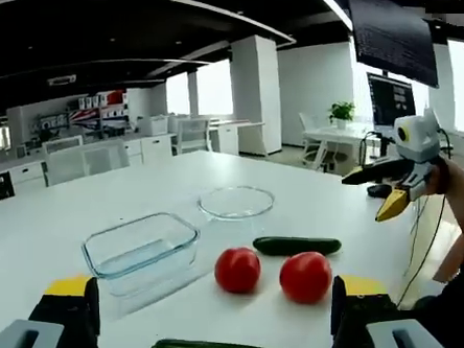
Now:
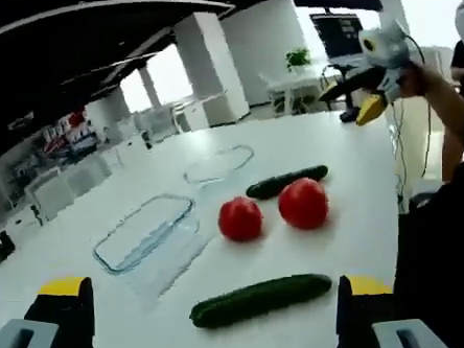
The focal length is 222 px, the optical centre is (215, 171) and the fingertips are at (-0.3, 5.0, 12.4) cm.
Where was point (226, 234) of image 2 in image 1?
[218, 279]
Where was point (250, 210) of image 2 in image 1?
[251, 264]
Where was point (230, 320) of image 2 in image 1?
out of view
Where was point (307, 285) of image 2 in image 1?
out of view
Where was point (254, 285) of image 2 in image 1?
[224, 344]
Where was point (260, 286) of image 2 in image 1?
[230, 347]
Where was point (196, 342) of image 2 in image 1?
out of view
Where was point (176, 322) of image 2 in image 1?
out of view
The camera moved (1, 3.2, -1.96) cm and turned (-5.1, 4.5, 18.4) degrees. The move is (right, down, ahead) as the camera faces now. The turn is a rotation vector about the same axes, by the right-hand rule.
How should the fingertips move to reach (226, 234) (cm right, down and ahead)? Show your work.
Match in image 1: (218, 279)
Lens distortion: too large to triangulate
Estimated depth ≈ 33.5 cm
Right of the camera ≈ 1.7 cm
Down from the camera ≈ 9.8 cm
From the fingertips = (right, down, depth) − fingertips = (1.7, 9.8, 33.5) − (-0.3, 5.0, 12.4) = (2.0, 4.8, 21.1) cm
Is that point where the fingertips would close? no
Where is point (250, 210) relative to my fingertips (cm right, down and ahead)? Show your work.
Match in image 1: (251, 264)
Lens distortion: too large to triangulate
Estimated depth ≈ 33.2 cm
Right of the camera = (x − centre x) × depth ÷ focal length = (250 − 215) × 33.2 ÷ 222 = 5.2 cm
Down from the camera = (y − centre y) × depth ÷ focal length = (210 − 171) × 33.2 ÷ 222 = 5.8 cm
From the fingertips = (right, down, depth) − fingertips = (5.2, 5.8, 33.2) − (-0.3, 5.0, 12.4) = (5.5, 0.8, 20.8) cm
Is that point where the fingertips would close? no
